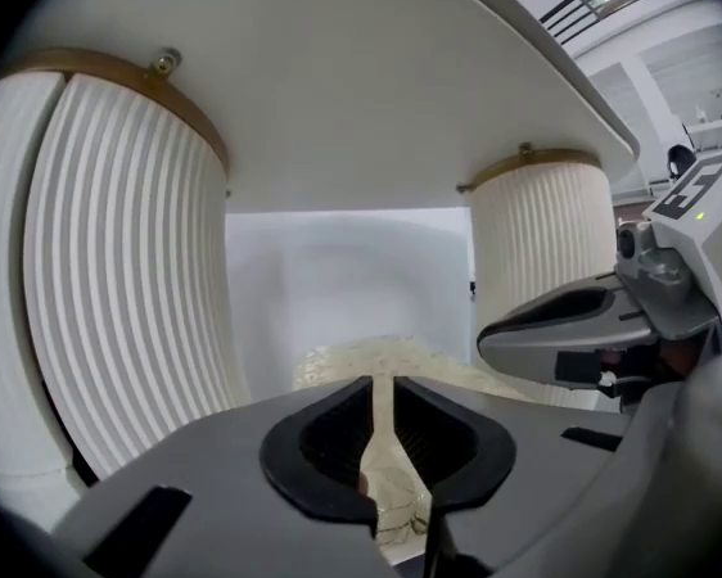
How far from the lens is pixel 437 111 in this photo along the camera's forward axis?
0.151m

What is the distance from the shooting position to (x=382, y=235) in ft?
1.939

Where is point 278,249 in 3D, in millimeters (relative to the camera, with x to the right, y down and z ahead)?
(-241, -112, 539)

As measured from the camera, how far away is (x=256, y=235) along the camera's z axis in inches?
20.66

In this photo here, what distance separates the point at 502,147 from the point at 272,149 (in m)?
0.315

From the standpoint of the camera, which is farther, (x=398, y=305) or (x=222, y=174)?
(x=398, y=305)

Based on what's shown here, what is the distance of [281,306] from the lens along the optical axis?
0.551 metres

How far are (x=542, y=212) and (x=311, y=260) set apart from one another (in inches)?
21.30

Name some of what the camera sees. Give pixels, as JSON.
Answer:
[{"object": "stool", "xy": [347, 364]}]

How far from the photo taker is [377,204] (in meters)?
0.476

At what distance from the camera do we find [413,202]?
459mm

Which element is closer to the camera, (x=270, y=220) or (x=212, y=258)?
(x=212, y=258)

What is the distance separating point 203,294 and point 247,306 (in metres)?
0.418

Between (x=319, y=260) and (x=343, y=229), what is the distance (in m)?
0.118

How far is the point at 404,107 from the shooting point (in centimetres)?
15.0

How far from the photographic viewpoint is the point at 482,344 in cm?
11.6

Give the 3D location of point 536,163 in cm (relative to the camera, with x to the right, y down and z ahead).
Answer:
(24.2, -17.6, 17.8)
